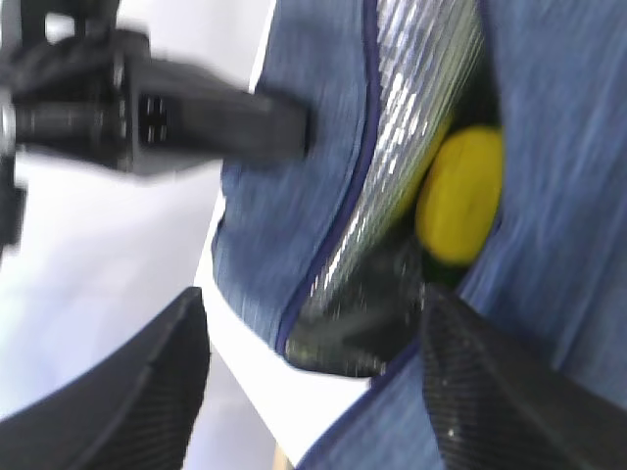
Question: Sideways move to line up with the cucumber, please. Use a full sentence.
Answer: The left/right gap between the gripper fingers and the cucumber measures 0.030 metres to the right.

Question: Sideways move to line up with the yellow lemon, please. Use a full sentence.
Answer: The left/right gap between the gripper fingers and the yellow lemon measures 0.066 metres to the right.

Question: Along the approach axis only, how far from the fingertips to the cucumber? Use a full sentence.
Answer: The along-axis distance from the fingertips to the cucumber works out to 0.098 metres.

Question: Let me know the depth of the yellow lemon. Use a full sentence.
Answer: In this image, the depth of the yellow lemon is roughly 0.205 metres.

